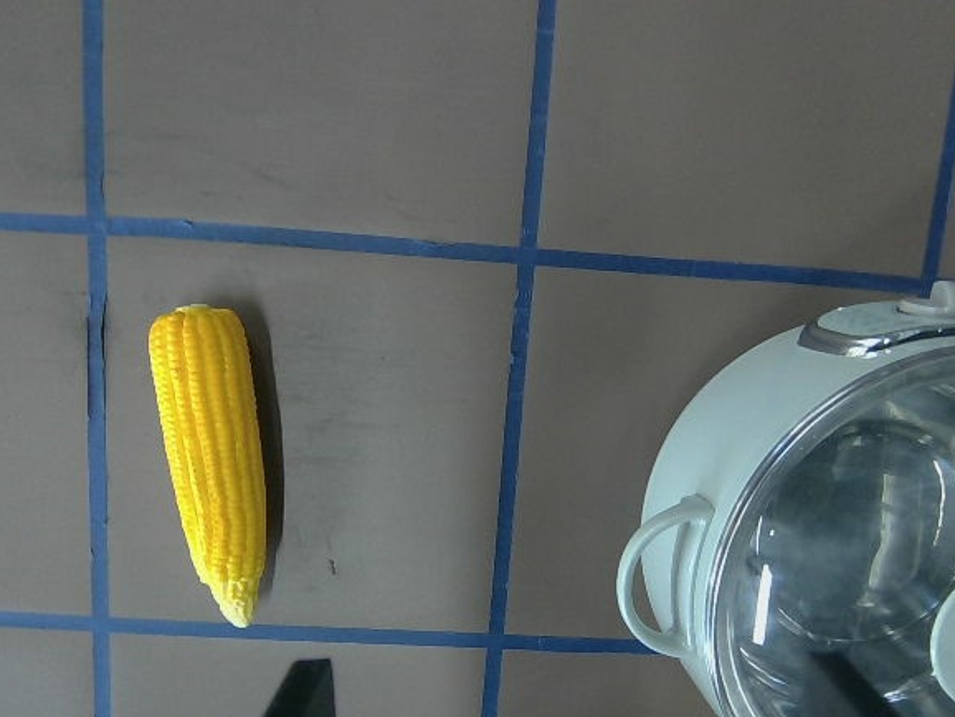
What would it take, sideways and vertically, for the arm to point at the corn at (197,346)?
Answer:
Left by 171 millimetres / up by 60 millimetres.
the lid at (888,503) less than 600 millimetres from the end effector fingertips
(Y/N)
Answer:
Y.
How far ahead of your fingertips is the corn at (197,346), counting only the way the gripper faces?
Answer:
244 millimetres.
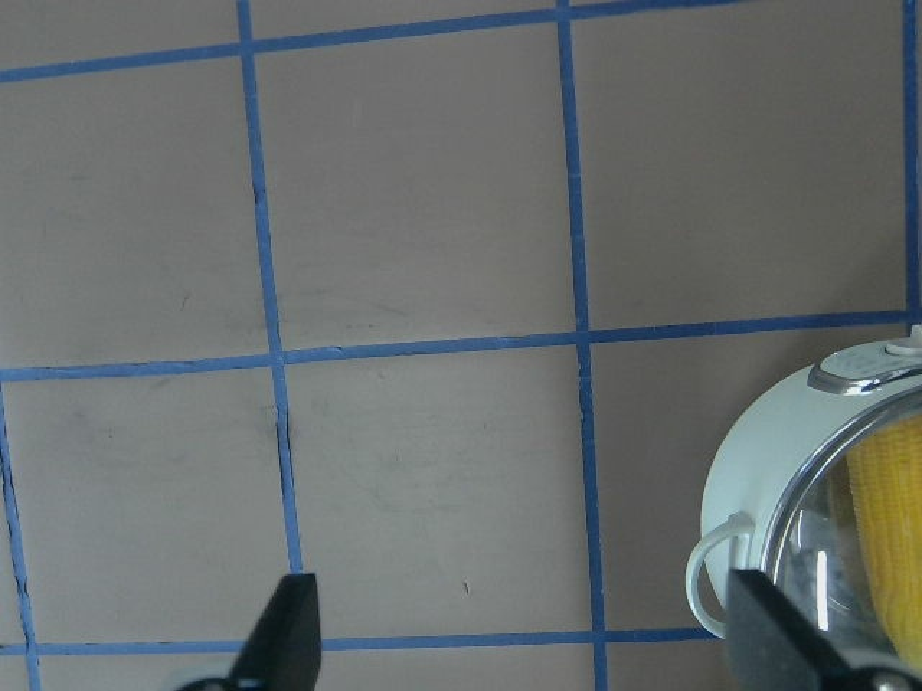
the corn at (885,461) less than 500 millimetres from the end effector fingertips
(Y/N)
Answer:
Y.
